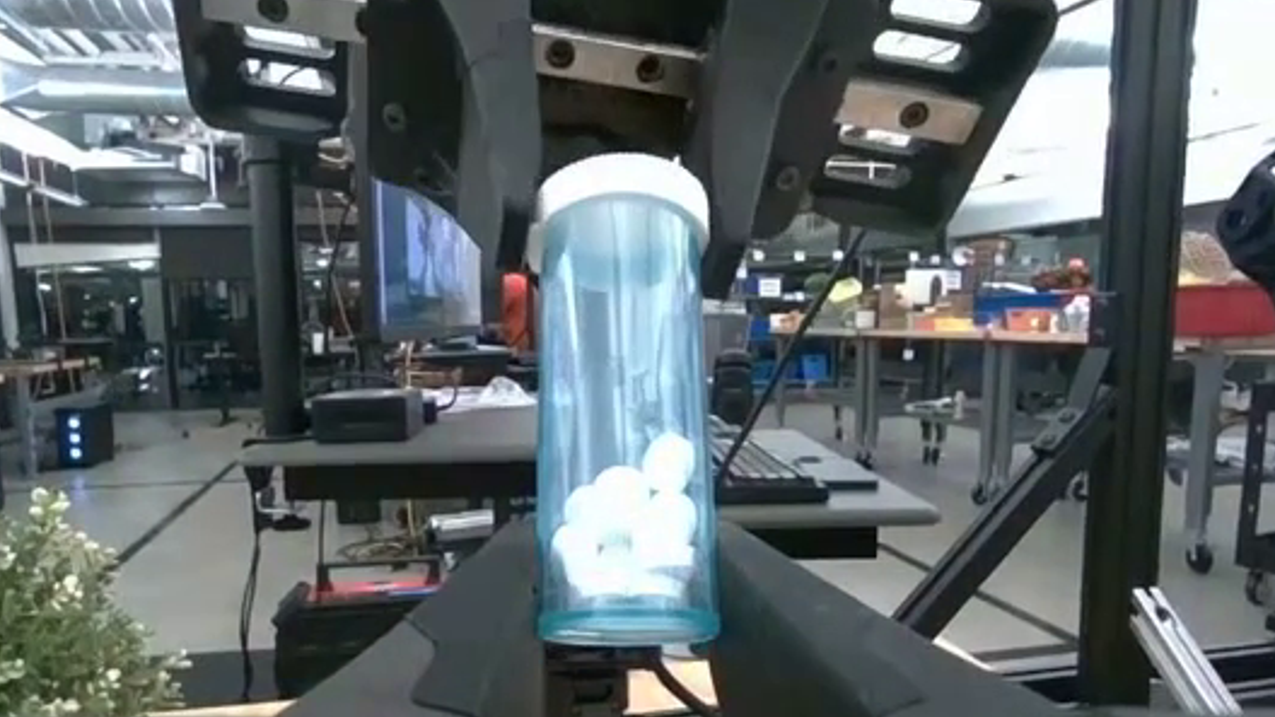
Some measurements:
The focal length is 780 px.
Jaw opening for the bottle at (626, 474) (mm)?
about 22 mm
